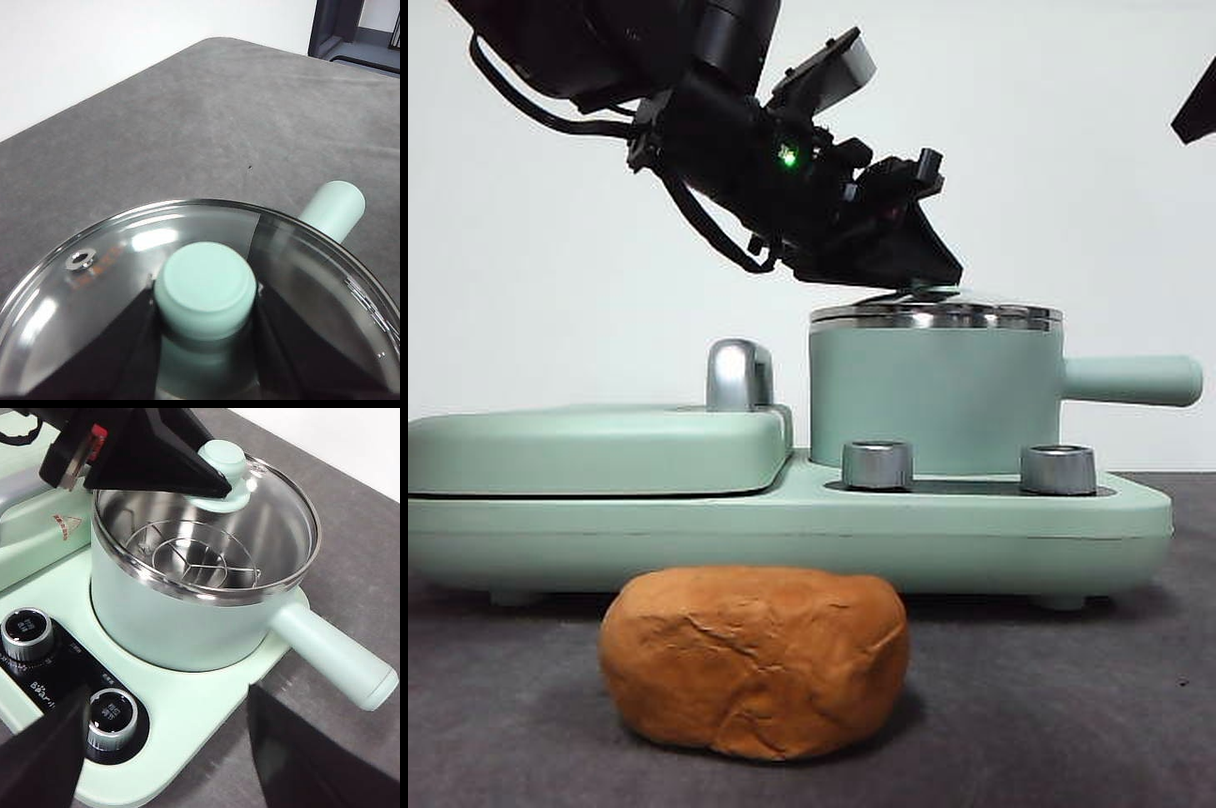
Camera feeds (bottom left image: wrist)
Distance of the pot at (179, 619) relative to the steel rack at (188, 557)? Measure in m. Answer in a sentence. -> The estimated distance from the pot at (179, 619) to the steel rack at (188, 557) is 0.10 m.
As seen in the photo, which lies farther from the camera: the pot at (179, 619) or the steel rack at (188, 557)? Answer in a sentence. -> Between the pot at (179, 619) and the steel rack at (188, 557), the greater distance from the camera belongs to the steel rack.
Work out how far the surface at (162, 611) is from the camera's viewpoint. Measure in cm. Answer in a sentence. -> The surface at (162, 611) appears at a camera distance of 26 cm.
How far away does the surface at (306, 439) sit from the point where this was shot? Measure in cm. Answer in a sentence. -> Looking through the camera, the surface at (306, 439) is about 67 cm away.
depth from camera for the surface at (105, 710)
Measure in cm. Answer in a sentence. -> The distance from the camera to the surface at (105, 710) is 26 cm.
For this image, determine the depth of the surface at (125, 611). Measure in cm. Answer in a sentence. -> From where the picture was taken, the surface at (125, 611) is about 28 cm away.
